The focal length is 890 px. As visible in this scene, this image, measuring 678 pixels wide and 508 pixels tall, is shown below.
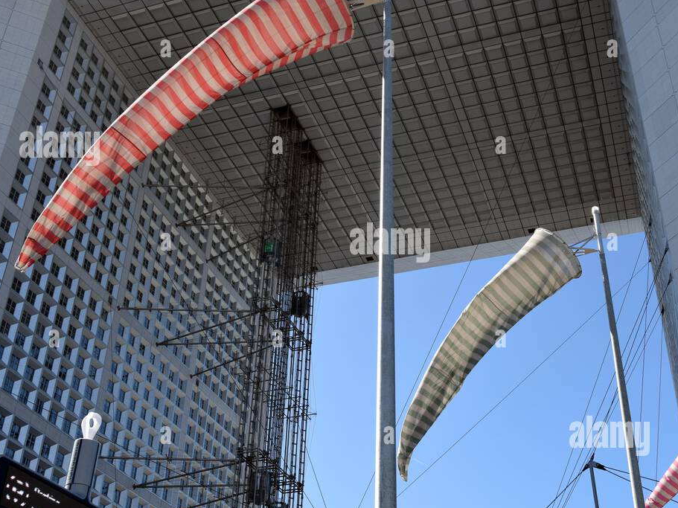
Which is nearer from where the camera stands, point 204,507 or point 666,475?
point 666,475

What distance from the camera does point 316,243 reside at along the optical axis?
46.5 metres

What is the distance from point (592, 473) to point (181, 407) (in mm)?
19244

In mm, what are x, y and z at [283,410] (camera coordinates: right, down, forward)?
(-2415, 6913, 39129)

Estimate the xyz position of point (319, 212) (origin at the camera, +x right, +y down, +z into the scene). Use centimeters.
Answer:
(-103, -224, 4812)

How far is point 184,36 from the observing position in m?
39.6

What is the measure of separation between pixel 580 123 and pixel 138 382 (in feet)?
77.3

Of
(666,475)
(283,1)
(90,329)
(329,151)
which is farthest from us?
(329,151)

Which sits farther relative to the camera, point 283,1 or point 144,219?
point 144,219

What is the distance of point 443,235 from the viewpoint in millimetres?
49572

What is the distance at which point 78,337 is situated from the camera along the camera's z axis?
115ft

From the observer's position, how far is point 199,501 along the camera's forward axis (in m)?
41.4

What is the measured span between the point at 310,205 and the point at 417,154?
19.5 ft

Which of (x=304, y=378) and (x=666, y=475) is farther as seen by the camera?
(x=304, y=378)

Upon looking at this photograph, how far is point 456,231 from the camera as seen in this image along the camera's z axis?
49.2 meters

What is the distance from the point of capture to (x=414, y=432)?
13800 mm

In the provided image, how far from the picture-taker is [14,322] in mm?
31044

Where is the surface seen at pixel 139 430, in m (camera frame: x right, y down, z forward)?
(-8.39, 7.44, 37.80)

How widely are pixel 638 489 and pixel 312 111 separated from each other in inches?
1200

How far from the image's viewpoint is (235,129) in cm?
4391

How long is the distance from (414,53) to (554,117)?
25.2 ft

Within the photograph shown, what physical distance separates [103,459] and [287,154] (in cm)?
1603

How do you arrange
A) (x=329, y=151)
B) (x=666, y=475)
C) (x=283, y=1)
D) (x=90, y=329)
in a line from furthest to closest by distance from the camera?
(x=329, y=151)
(x=90, y=329)
(x=666, y=475)
(x=283, y=1)
